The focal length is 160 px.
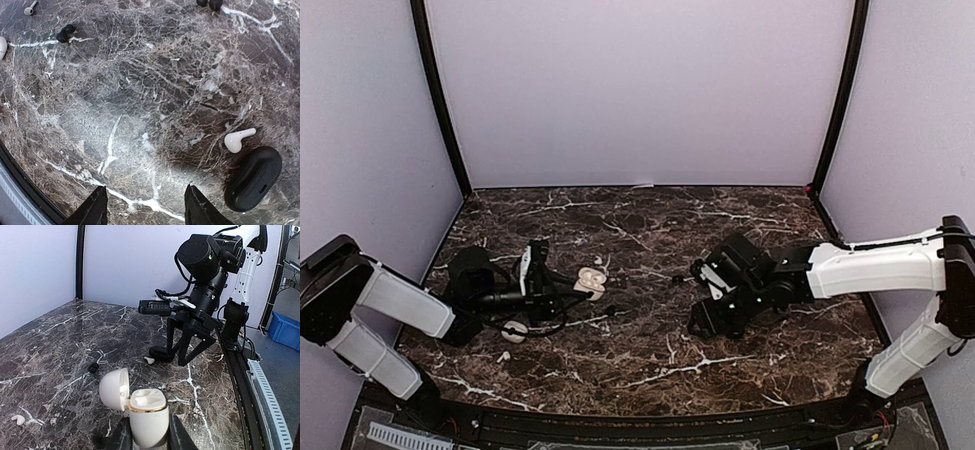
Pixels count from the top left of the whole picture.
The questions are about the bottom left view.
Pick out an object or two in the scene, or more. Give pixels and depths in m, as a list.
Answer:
- open white charging case [149,418]: 0.072 m
- white earbud [150,360]: 0.386 m
- black earbud [94,367]: 0.341 m

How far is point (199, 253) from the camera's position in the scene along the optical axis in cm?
21.5

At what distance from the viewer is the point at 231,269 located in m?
0.266

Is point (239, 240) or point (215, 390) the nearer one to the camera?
point (239, 240)

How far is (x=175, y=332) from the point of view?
0.543m

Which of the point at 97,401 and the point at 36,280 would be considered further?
the point at 36,280

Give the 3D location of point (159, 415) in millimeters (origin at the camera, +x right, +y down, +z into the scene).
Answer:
(6, 38, 73)

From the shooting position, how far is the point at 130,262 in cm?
72.3

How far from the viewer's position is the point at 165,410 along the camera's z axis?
7.6cm

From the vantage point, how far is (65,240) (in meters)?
0.608

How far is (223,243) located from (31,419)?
0.486 m

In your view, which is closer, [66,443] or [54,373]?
[66,443]

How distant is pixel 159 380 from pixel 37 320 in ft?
1.704

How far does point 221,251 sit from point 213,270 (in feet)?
0.158

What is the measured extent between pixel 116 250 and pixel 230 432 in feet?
2.717

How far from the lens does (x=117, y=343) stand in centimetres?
45.2

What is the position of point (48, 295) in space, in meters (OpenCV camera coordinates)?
(-0.444, -0.197, 0.626)

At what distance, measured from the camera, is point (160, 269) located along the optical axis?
2.321ft
